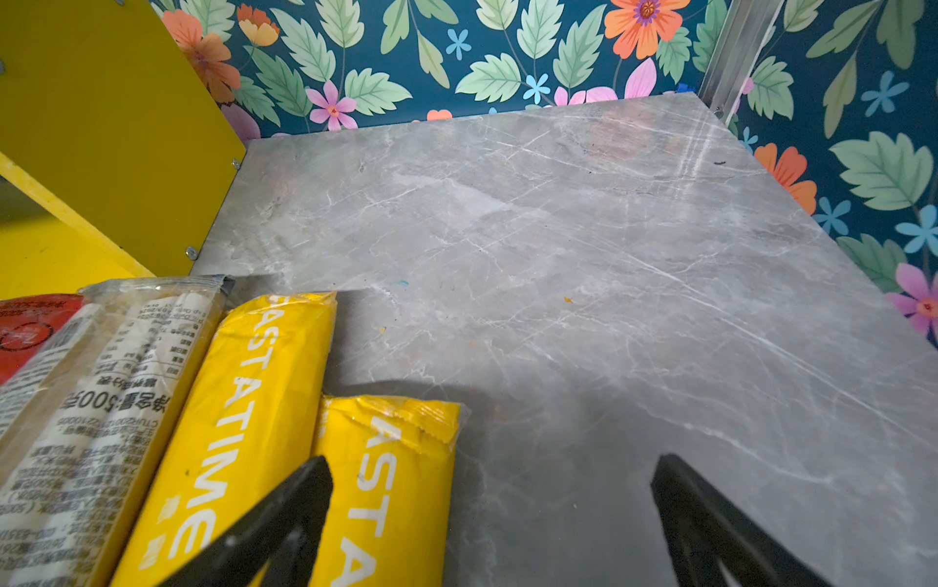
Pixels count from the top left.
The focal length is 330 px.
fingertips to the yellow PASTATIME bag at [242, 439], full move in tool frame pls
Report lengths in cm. 10.5 to the left, then 3.1 down, then 3.6 forward
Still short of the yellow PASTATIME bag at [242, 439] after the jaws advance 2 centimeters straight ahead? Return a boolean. true
